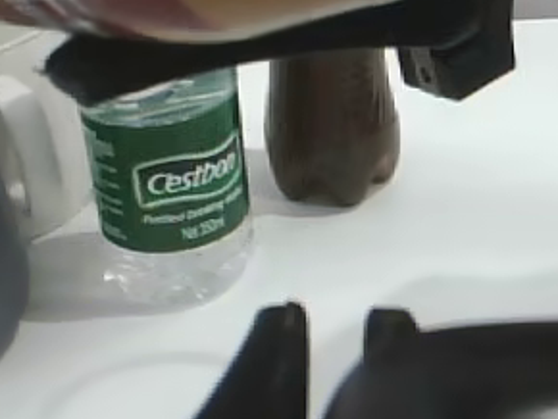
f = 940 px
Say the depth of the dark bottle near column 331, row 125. Approximately 39.7 cm
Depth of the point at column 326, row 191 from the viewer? Approximately 41.2 cm
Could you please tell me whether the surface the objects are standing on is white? Yes, the surface is white.
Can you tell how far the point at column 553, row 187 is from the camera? Approximately 42.0 cm
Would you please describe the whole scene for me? A clear Cestbon water bottle with a green label and a dark brown bottle stand on a white surface. White and dark bluish-grey objects are partly visible at the left edge. Blurry black parts, probably belonging to the gripper, appear at the top and bottom of the view.
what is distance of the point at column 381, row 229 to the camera Approximately 40.2 cm
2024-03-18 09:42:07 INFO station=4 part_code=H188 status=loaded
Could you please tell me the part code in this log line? The part code is H188.
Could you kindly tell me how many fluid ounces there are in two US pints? There are 32 US fluid ounces in two US pints.
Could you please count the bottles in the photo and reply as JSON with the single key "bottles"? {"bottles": 2}
